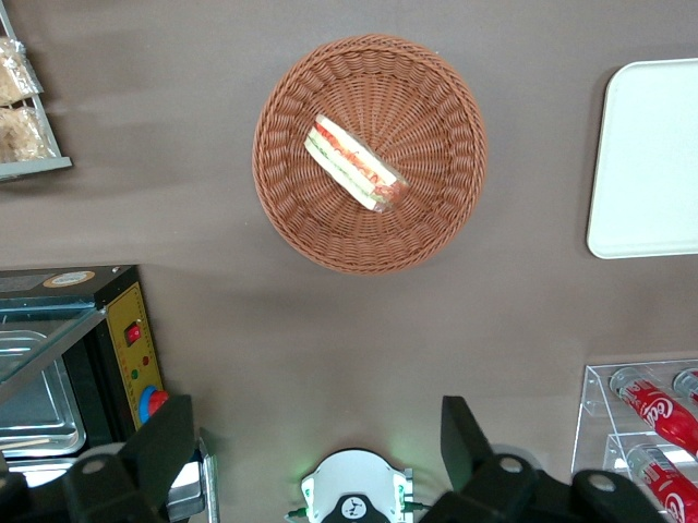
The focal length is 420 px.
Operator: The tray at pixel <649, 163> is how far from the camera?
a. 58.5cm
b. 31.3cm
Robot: a
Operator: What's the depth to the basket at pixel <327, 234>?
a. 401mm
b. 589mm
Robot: b
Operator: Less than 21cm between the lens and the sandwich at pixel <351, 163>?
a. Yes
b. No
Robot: b
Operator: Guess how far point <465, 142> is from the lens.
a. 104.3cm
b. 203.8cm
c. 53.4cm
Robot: c
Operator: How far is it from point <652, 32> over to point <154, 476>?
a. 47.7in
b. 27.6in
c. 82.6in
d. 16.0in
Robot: b
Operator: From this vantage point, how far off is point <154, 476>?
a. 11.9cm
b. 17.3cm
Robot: a
